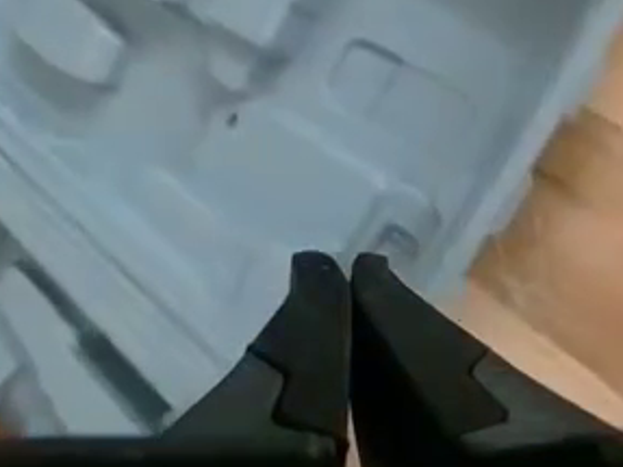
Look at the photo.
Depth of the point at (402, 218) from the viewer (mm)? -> 155 millimeters
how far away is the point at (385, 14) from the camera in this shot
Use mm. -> 162 millimeters
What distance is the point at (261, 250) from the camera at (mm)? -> 169 millimeters
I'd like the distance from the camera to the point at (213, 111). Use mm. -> 182 millimeters
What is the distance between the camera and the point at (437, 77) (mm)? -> 155 millimeters
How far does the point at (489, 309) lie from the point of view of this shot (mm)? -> 154 millimeters
